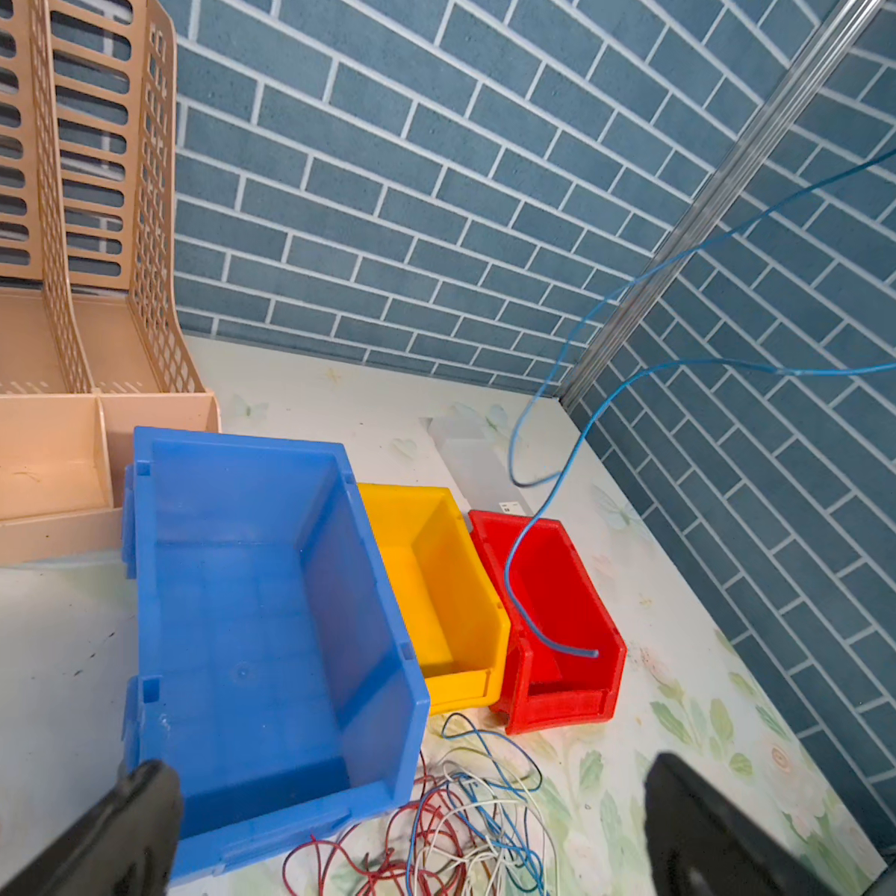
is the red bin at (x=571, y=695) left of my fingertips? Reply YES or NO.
NO.
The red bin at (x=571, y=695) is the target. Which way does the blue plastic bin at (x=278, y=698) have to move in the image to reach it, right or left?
right
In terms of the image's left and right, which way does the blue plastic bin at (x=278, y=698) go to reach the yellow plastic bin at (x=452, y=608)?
right
